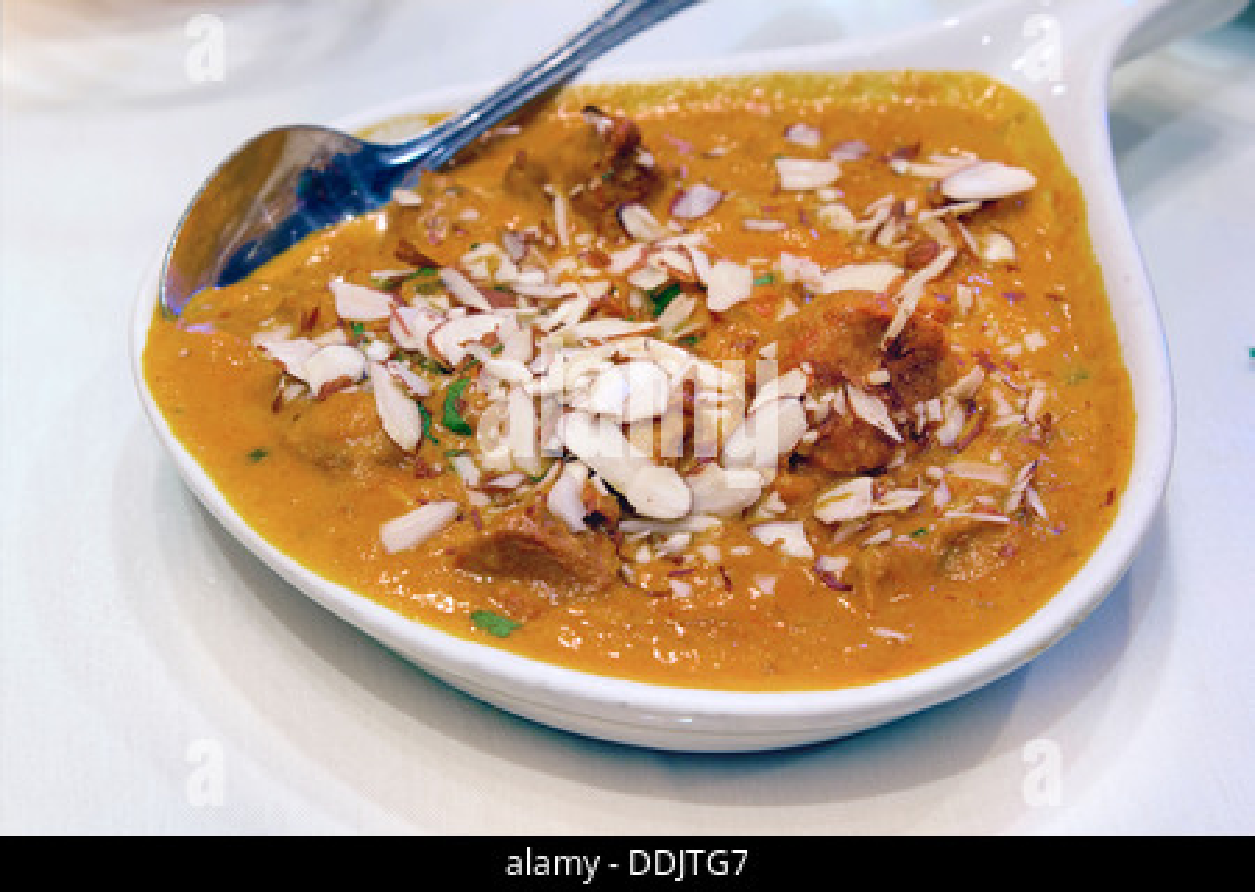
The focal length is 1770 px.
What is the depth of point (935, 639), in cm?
22.8
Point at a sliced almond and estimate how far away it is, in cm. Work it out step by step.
Pixel: (626, 466)
Edge pixels: (561, 419), (687, 514)
Apparent span = √((687 − 561)² + (514 − 419)²) = 158 px
Real span ≈ 2.1 cm
Distance = focal length × real span ÷ apparent span = 1770 × 2.1 ÷ 158 = 23.5 cm
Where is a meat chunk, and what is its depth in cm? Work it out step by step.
Pixel: (854, 363)
Edge pixels: (857, 472), (865, 296)
Apparent span = √((865 − 857)² + (472 − 296)²) = 176 px
Real span ≈ 2.5 cm
Distance = focal length × real span ÷ apparent span = 1770 × 2.5 ÷ 176 = 25.1 cm
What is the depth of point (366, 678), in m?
0.246
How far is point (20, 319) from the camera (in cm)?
30.3
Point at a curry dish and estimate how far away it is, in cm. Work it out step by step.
Pixel: (690, 383)
Edge pixels: (163, 408), (1116, 358)
Apparent span = √((1116 − 163)² + (408 − 358)²) = 954 px
Real span ≈ 13.6 cm
Distance = focal length × real span ÷ apparent span = 1770 × 13.6 ÷ 954 = 25.2 cm
